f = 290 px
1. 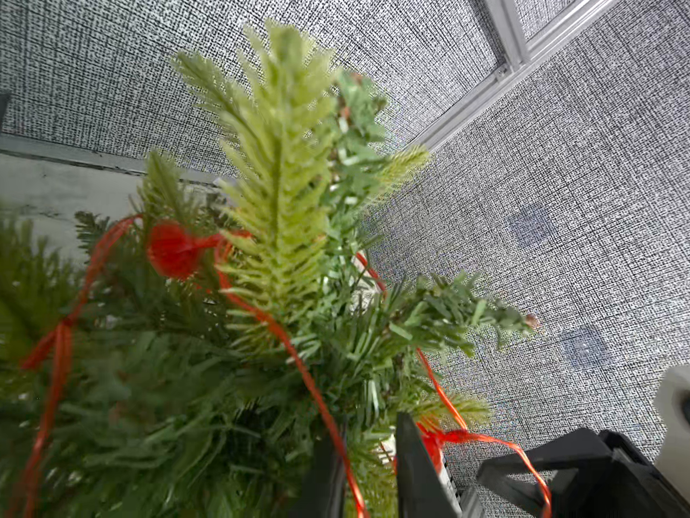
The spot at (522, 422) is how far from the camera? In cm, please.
56.8cm
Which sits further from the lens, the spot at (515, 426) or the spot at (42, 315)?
The spot at (515, 426)
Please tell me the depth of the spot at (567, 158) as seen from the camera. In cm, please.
50.8cm
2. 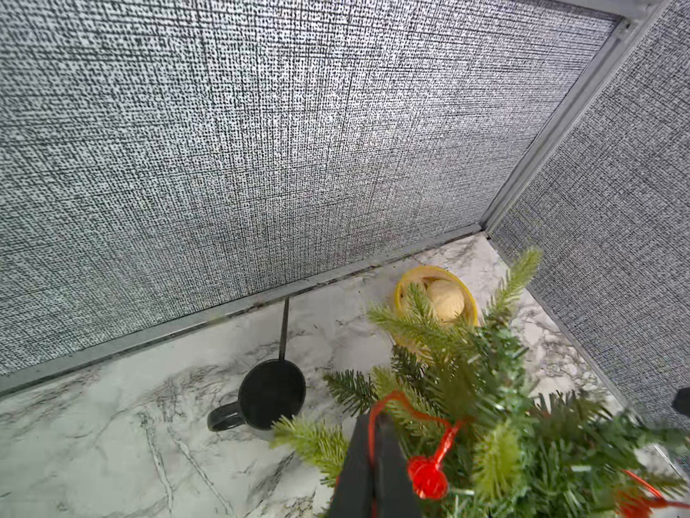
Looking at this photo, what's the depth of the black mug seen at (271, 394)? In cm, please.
40.7cm
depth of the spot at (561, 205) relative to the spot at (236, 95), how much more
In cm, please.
31.2cm
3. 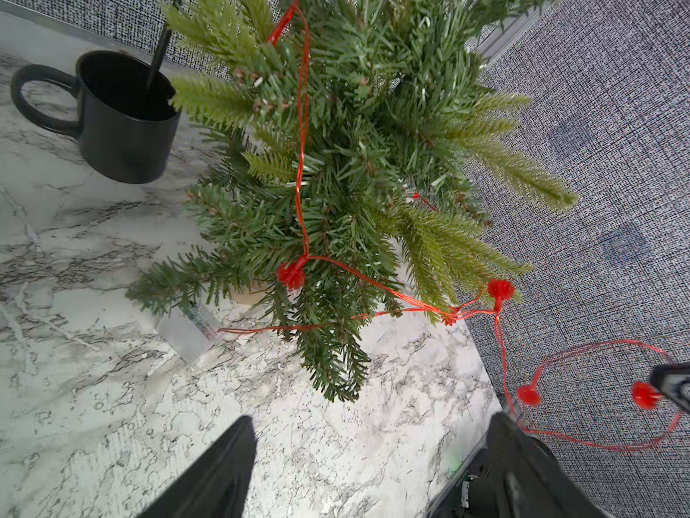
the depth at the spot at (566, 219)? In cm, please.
58.9cm
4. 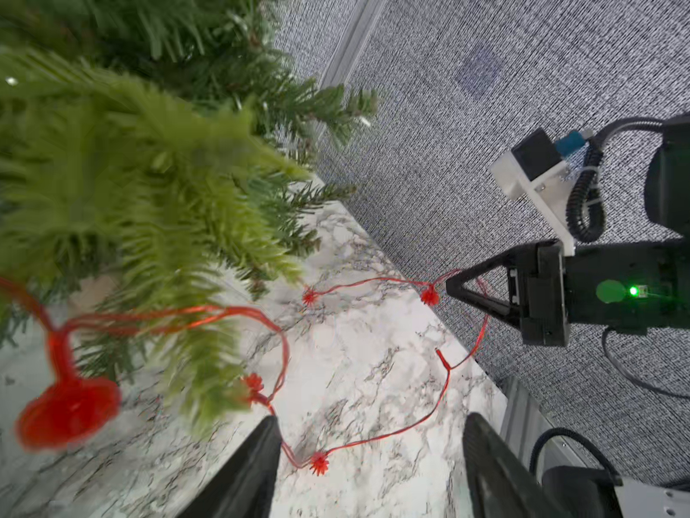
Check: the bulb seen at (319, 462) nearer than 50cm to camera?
Yes
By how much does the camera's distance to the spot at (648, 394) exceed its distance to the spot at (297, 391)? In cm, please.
12.5cm
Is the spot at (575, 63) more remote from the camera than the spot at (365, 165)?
No
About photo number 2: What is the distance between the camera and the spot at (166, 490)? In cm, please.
37.2cm
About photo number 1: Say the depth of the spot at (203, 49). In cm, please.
36.4cm
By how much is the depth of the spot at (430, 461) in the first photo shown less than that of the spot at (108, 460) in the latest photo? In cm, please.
16.0cm
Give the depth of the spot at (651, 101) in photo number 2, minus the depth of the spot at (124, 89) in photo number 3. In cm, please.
13.0cm
